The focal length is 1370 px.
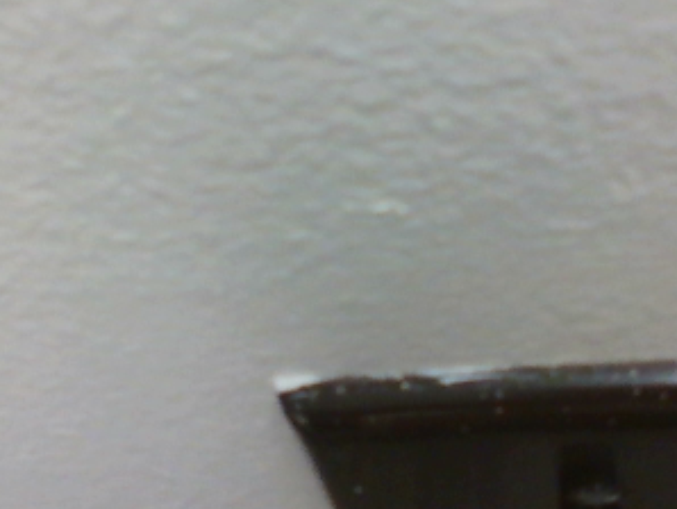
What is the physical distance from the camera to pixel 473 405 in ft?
0.475

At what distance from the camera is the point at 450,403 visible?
14.5 cm

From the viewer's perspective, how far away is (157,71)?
0.102m

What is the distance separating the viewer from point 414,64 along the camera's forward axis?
0.101 metres

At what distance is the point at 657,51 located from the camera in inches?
3.90

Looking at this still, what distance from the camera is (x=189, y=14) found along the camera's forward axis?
0.097 metres

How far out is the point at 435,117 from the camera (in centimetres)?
10.6

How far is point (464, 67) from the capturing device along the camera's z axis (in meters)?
0.101

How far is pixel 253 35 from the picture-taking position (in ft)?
0.324
